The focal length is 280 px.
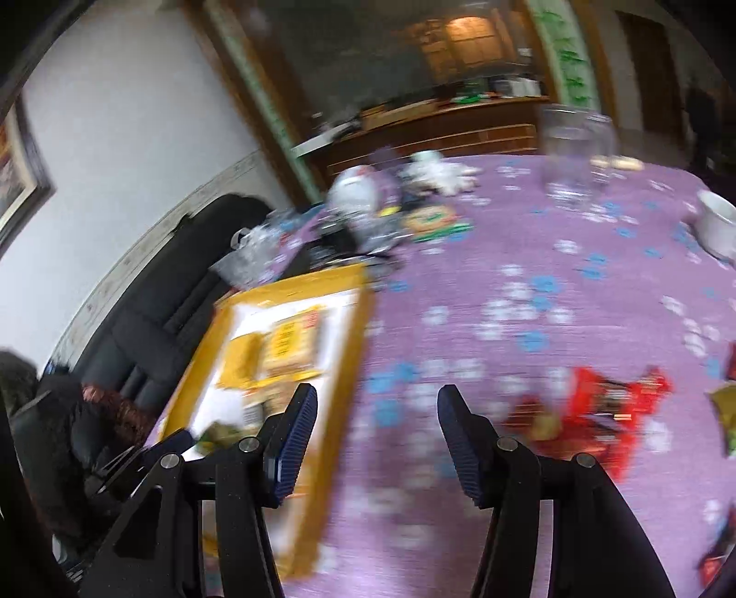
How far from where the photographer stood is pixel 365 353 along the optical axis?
10.49 inches

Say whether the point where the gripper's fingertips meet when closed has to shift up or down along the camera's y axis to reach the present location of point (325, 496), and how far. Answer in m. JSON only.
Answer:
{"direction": "down", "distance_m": 0.095}

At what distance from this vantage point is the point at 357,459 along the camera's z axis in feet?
0.65

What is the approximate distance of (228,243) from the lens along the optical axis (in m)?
1.21

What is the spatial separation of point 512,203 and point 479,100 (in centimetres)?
86.2

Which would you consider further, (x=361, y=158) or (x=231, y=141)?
(x=231, y=141)

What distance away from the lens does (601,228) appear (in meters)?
0.27

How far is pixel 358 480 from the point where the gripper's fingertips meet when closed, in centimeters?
10.4

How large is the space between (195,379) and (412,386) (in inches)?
11.25

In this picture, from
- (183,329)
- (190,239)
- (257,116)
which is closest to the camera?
(183,329)

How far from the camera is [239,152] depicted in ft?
4.77

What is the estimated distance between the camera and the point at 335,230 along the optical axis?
0.40 meters

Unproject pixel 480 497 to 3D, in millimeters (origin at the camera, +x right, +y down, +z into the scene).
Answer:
(30, 52, 65)

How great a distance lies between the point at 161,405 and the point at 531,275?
4.001 feet

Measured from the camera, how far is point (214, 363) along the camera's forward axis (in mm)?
350

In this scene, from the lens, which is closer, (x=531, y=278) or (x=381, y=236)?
(x=531, y=278)

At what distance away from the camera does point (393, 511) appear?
0.529 feet

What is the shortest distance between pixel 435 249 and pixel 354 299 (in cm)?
14.4

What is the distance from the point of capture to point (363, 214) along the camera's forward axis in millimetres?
415

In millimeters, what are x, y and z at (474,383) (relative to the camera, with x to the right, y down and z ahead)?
(79, 53, 212)

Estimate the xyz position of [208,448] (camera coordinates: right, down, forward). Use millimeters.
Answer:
(-164, 129, 220)

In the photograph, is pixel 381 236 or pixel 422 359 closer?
pixel 422 359

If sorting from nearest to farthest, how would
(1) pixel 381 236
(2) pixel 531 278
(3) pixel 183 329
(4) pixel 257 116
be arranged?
(2) pixel 531 278
(1) pixel 381 236
(3) pixel 183 329
(4) pixel 257 116

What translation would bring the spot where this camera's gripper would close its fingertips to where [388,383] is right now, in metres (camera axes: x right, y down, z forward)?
(0.010, 0.021, 0.107)

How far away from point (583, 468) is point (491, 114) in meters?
1.18

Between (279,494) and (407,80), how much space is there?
4.961 feet

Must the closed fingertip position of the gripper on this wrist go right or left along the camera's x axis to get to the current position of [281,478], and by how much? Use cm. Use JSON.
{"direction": "left", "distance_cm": 2.7}
